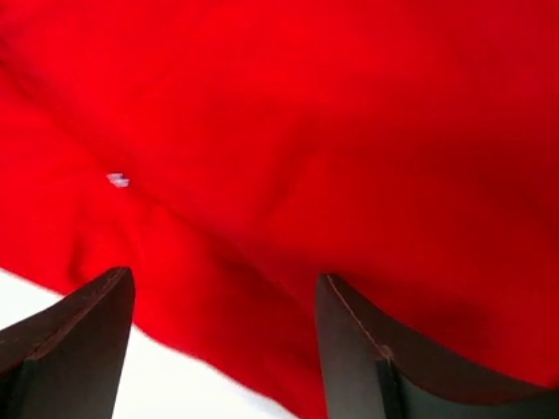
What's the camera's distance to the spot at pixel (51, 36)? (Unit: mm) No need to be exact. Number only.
192
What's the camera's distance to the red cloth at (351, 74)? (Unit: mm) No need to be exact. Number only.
163
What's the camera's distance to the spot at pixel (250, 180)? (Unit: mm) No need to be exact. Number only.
184
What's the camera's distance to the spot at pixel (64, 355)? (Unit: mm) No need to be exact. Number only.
91
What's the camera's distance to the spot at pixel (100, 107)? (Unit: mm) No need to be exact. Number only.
191
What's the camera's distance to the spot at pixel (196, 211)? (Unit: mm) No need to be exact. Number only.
195
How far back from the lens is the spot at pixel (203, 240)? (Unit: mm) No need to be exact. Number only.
202
